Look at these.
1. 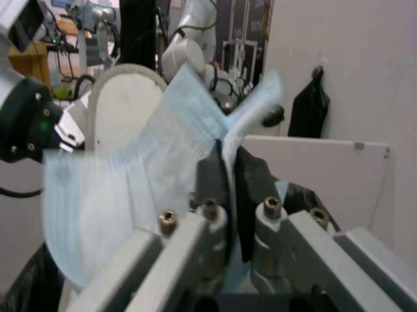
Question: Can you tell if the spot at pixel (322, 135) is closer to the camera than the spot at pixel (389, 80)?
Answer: No

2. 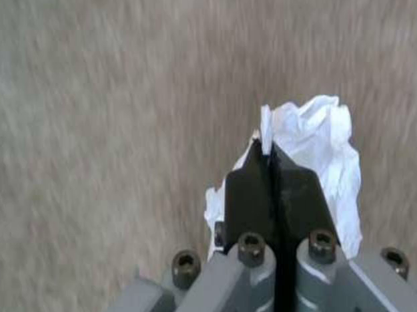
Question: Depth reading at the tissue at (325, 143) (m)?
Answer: 0.15 metres

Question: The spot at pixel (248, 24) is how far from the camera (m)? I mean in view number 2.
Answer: 0.16 metres

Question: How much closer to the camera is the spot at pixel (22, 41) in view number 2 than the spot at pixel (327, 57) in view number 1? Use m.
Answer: 1.04 metres

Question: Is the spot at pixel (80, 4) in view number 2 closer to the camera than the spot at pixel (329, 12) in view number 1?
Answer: Yes

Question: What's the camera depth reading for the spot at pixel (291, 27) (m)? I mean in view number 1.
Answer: 1.60 metres

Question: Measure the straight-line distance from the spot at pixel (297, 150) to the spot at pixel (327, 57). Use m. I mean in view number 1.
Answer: 0.74 metres

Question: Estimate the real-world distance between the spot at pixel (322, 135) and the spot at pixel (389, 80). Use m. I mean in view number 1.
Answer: 0.40 metres

